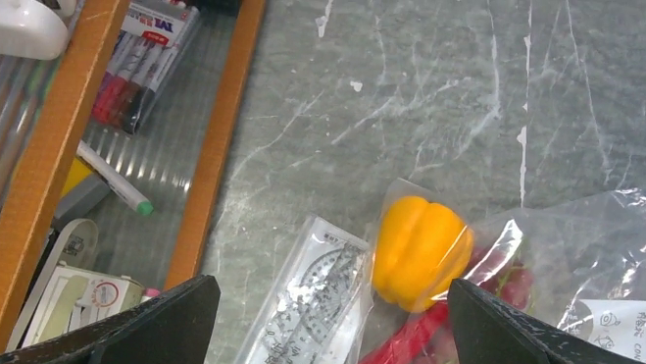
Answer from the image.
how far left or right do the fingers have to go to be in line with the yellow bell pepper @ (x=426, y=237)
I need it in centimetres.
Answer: 6.3 centimetres to the right
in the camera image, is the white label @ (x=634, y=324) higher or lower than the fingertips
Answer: lower
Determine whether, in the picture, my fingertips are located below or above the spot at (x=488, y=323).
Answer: above
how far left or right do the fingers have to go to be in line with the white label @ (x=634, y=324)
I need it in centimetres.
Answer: 19.5 centimetres to the right
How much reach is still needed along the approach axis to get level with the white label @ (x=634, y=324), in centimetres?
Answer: around 5.1 centimetres
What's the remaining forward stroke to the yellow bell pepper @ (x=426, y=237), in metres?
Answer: around 0.117 metres
